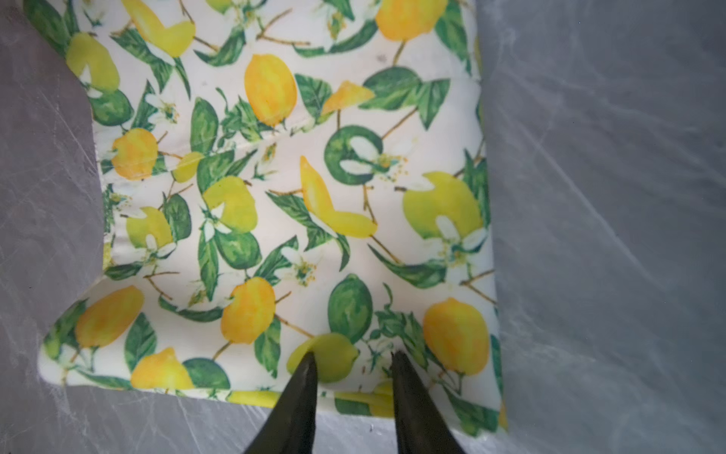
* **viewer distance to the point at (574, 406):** 8.9 cm
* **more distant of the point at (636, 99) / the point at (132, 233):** The point at (132, 233)
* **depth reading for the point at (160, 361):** 9.4 cm
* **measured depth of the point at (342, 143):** 8.5 cm
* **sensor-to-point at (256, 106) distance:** 9.9 cm
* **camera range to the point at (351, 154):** 8.4 cm
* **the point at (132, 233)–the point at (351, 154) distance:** 11.5 cm
